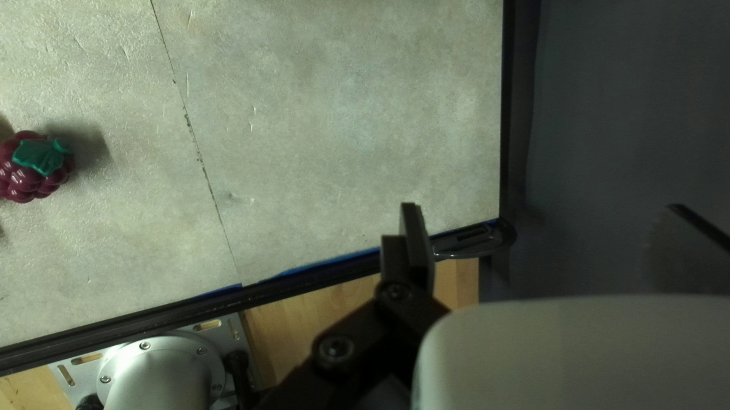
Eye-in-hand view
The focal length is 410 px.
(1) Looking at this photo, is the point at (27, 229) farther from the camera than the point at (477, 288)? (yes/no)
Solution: No.
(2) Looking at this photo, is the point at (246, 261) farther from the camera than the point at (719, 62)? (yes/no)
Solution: Yes.
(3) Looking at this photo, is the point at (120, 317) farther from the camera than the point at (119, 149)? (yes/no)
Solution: Yes.
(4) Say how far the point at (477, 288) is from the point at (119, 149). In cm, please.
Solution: 43.3 centimeters.
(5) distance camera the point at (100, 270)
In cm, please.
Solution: 38.4 centimeters.
